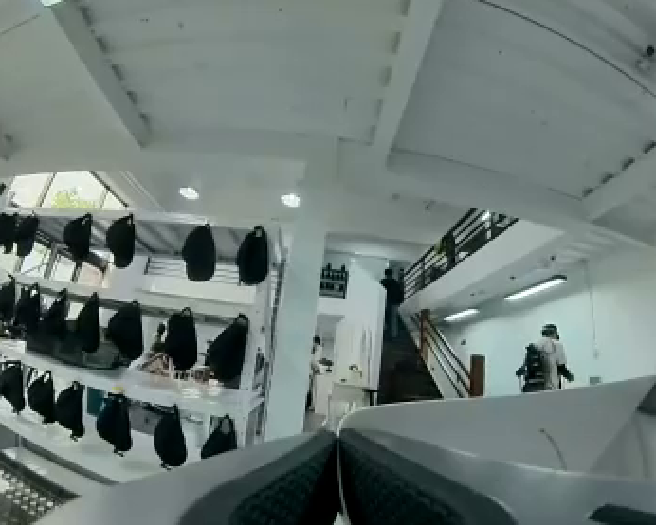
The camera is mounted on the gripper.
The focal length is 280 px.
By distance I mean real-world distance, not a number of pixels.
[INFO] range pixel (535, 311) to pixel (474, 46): 420 centimetres
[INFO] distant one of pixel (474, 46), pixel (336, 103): pixel (336, 103)
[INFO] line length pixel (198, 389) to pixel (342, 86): 194 centimetres
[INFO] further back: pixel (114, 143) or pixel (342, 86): pixel (114, 143)
